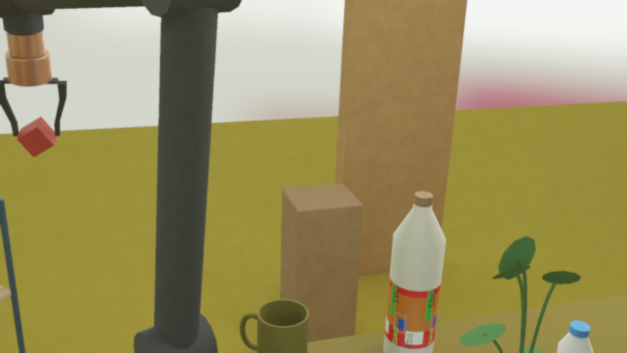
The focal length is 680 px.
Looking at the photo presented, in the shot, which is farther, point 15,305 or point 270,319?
point 15,305

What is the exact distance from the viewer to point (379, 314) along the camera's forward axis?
2909 mm

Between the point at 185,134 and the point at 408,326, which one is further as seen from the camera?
the point at 408,326

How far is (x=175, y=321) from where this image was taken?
99.1 cm

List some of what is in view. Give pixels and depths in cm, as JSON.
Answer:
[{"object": "mug", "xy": [278, 335], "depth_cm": 110.4}, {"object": "block", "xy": [37, 136], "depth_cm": 132.9}, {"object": "bottle", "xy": [415, 280], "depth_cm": 112.2}]

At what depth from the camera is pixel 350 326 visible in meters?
2.61

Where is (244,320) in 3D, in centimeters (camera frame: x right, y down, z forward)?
(-11.9, 24.8, 116.4)

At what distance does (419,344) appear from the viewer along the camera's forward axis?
3.831ft

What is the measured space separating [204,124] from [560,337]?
0.83 metres

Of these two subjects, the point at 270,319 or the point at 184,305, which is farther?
the point at 270,319

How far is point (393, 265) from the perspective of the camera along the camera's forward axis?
3.756ft

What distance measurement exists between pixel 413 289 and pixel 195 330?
36.5 cm

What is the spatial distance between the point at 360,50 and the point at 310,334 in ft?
3.82

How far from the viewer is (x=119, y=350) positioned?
2.60 meters

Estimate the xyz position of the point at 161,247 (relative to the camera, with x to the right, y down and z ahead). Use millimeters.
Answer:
(-212, 99, 940)

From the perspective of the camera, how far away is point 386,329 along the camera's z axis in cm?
119.7

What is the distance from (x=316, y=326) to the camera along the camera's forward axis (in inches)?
100.69

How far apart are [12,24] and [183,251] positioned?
0.59 m
